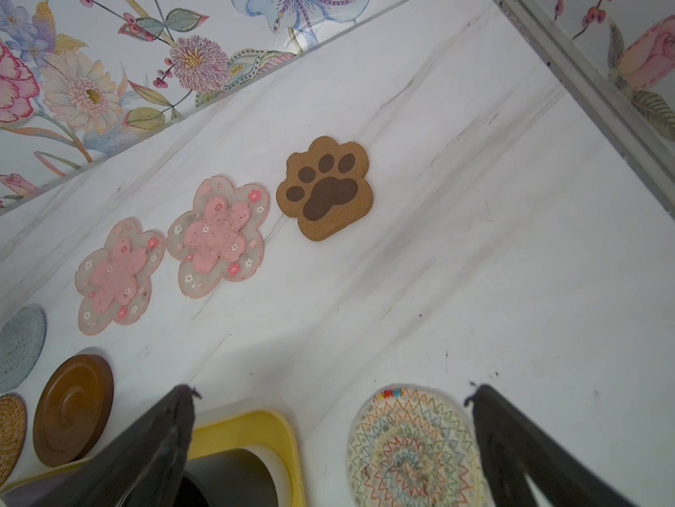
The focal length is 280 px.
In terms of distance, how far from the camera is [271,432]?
0.260m

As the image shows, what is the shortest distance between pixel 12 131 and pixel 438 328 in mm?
717

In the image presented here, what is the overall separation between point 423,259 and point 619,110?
0.895 feet

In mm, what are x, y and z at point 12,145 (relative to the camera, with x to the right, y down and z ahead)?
(-572, -179, 471)

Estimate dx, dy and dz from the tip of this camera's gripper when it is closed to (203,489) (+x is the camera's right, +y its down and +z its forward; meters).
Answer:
(-0.074, 0.081, 0.072)

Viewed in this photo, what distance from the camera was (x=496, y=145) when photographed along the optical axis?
287 millimetres

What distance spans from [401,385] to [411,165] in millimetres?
205

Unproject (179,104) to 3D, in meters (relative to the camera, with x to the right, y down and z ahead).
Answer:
(-0.280, -0.247, 0.482)

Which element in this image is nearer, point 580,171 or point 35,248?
point 580,171

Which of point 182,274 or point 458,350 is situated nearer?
point 458,350

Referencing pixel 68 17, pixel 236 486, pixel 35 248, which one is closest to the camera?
pixel 236 486

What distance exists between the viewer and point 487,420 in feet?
0.299

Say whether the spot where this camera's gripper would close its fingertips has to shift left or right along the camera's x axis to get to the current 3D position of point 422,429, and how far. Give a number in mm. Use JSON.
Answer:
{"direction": "right", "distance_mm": 70}

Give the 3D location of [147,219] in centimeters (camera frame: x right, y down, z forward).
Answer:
(-27.7, -4.8, 40.4)

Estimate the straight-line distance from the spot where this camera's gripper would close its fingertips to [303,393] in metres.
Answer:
0.192

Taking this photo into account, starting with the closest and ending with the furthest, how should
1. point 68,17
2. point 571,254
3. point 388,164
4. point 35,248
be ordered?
point 571,254 → point 388,164 → point 68,17 → point 35,248

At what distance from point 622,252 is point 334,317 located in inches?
9.53

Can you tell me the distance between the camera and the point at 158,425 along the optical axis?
78mm

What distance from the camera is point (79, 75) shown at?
1.344ft

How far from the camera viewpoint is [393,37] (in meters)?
0.375

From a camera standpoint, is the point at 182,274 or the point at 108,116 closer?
the point at 182,274

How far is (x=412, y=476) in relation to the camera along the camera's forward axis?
22.4 cm

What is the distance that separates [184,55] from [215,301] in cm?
36.7

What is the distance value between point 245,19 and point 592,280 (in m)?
0.515

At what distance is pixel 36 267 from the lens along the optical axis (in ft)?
1.467

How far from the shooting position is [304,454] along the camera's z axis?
255mm

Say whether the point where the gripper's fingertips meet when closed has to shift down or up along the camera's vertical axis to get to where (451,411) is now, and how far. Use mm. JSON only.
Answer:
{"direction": "down", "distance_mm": 69}
